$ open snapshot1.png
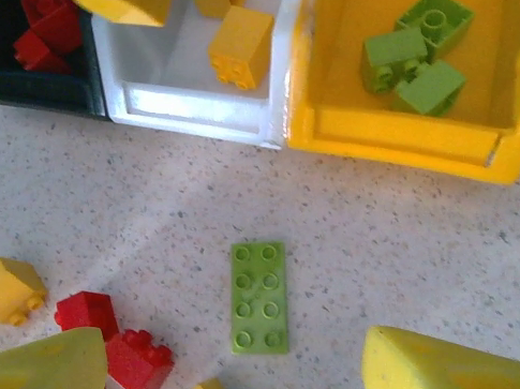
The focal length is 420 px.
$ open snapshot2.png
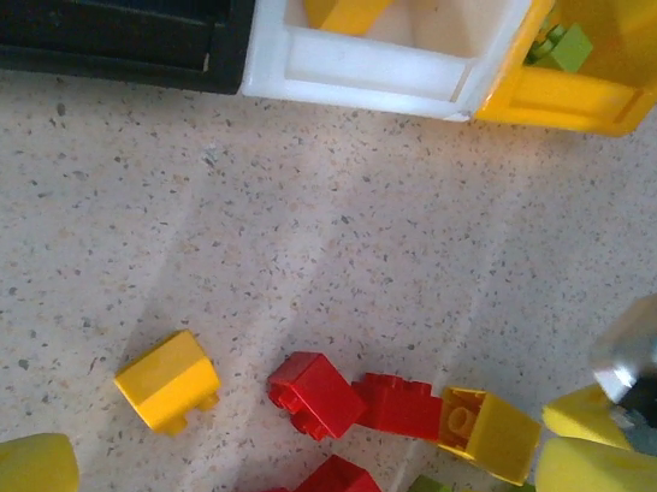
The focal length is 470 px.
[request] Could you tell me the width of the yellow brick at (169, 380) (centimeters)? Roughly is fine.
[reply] 3 centimetres.
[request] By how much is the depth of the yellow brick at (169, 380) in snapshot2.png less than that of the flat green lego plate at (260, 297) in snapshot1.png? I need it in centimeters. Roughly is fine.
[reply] 7 centimetres.
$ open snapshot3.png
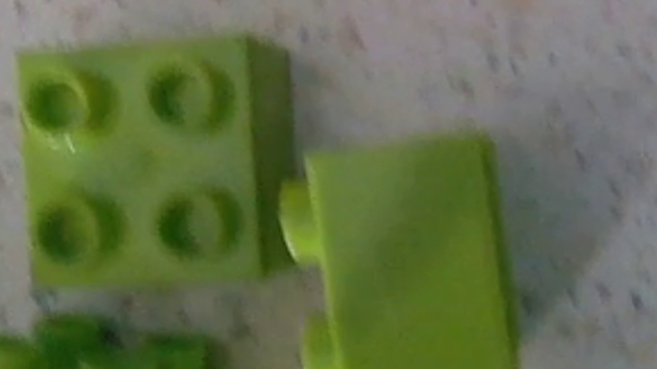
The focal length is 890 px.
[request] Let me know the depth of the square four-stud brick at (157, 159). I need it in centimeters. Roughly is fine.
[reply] 11 centimetres.
